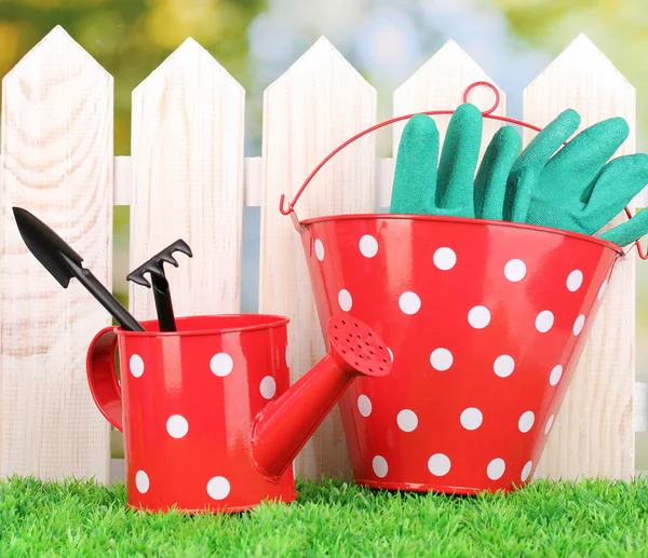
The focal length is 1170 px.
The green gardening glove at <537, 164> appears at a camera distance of 73.7 cm.
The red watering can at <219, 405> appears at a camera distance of 65.1 cm.
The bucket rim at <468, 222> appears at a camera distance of 67.3 cm.
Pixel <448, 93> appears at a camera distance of 82.6 cm.
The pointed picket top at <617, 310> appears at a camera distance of 81.0 cm.
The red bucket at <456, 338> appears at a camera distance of 67.6 cm.
